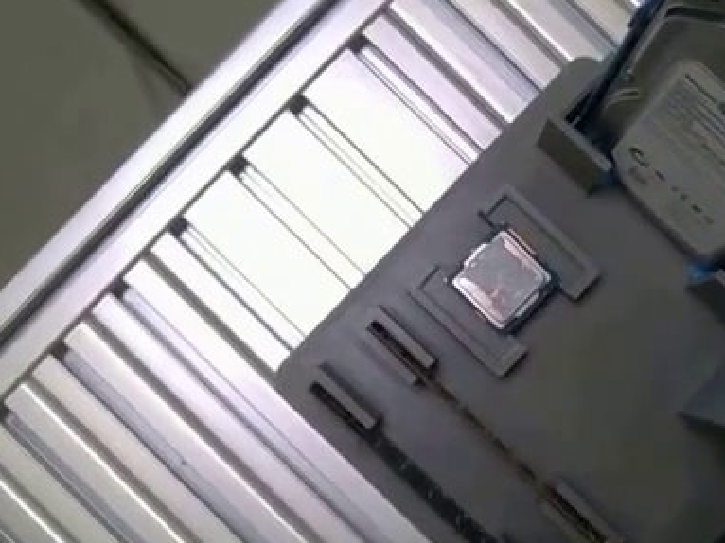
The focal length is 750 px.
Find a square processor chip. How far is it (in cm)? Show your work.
Pixel: (502, 279)
Endpoints: (474, 250), (531, 308)
Span in the image = sqrt((531 - 474)^2 + (308 - 250)^2) = 81 px
Physical span ≈ 3.5 cm
Distance = focal length * physical span / span in the image = 750 * 3.5 / 81 = 32.4 cm
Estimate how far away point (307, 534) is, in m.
0.34
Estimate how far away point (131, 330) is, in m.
0.34
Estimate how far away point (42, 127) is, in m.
1.11
